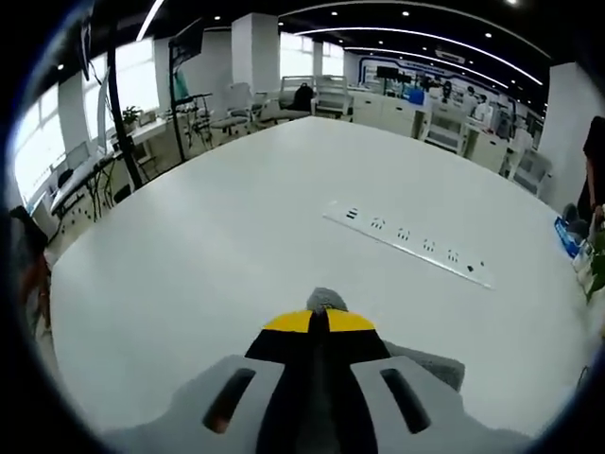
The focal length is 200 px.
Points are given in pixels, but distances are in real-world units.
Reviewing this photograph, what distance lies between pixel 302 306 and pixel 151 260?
0.226 metres

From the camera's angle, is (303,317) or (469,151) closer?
(303,317)

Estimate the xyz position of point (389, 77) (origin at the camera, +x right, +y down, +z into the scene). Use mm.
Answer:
(2068, -3859, 4048)

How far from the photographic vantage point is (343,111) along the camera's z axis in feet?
7.421

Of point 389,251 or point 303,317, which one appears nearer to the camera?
point 303,317

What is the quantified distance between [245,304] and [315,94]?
2.680m

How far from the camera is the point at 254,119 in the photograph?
3059mm

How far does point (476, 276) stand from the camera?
0.203m

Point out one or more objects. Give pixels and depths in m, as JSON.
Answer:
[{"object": "white power strip", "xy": [416, 248], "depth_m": 0.249}]

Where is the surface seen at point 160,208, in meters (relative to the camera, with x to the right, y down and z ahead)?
(-0.300, -0.025, 0.311)

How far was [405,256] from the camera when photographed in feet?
0.782

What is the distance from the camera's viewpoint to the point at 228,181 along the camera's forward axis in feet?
1.247

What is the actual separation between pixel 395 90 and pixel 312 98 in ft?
12.920

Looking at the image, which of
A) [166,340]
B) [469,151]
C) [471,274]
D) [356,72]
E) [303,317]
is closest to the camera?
[303,317]

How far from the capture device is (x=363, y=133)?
0.657 meters

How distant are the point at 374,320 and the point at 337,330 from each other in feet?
0.370

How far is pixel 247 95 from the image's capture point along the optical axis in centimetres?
254.2

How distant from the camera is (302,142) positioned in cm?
55.6
